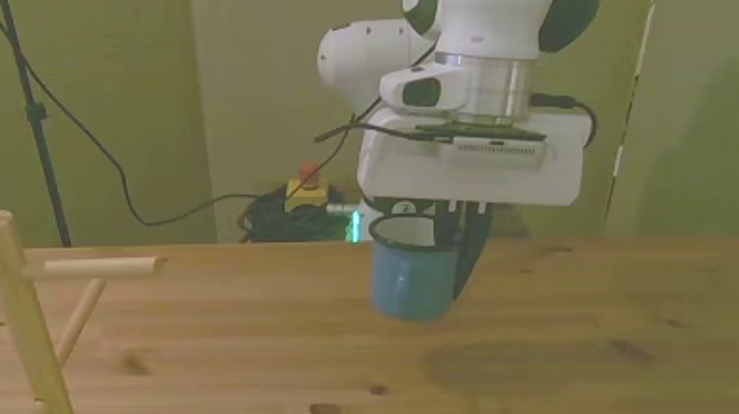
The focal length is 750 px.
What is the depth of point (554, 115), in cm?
65.9
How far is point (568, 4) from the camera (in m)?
0.672
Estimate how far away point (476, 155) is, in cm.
65.7
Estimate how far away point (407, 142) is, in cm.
65.2
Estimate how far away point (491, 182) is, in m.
0.664
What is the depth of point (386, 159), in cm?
65.4
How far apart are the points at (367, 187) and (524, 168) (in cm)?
13.9
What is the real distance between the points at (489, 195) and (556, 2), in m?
0.183
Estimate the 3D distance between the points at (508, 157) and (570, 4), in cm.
15.2
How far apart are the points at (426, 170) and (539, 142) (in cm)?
10.1
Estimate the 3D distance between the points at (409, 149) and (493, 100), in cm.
8.1
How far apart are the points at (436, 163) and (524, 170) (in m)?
0.079
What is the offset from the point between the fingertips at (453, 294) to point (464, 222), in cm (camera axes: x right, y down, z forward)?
0.2, -6.6, -3.8
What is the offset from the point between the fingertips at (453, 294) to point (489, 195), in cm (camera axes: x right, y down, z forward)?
2.1, -8.8, -5.3
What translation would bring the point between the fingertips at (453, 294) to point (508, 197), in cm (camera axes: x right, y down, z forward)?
3.8, -8.7, -5.2
